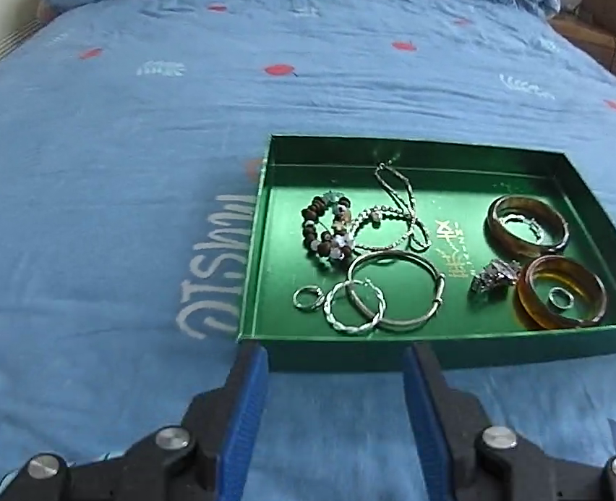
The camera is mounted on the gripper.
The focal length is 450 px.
What's the z-distance of the surface at (x=220, y=184) from the camera? A rough figure will do. Don't use digits.

thirty-nine centimetres

Quick sanity check: the surface at (x=233, y=402) more than 20 centimetres out from the camera?

no

How much distance separates the camera from the surface at (x=550, y=291)? A rough figure will do. Don't use digits.

thirty centimetres

What depth would a depth sensor at the camera report for the surface at (x=135, y=232)? A rough figure will do. Don't use digits.

thirty-five centimetres

From the camera's point of view, is the surface at (x=495, y=195) more than 20 centimetres away?

yes

Quick sanity check: the surface at (x=342, y=14) more than 40 centimetres out from the camera?

yes

what depth is the surface at (x=435, y=136) at
A rough figure will do. Don't use digits.

forty-seven centimetres

